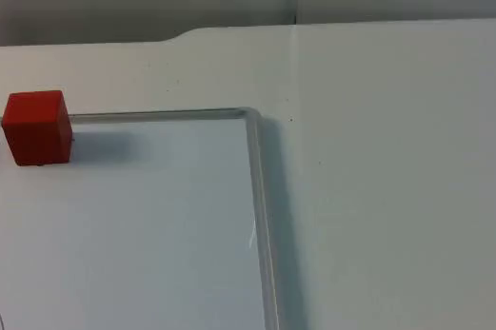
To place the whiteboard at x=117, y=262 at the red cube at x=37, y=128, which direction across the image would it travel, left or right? left
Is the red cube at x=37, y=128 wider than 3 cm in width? yes
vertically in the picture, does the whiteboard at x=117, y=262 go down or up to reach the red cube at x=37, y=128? up
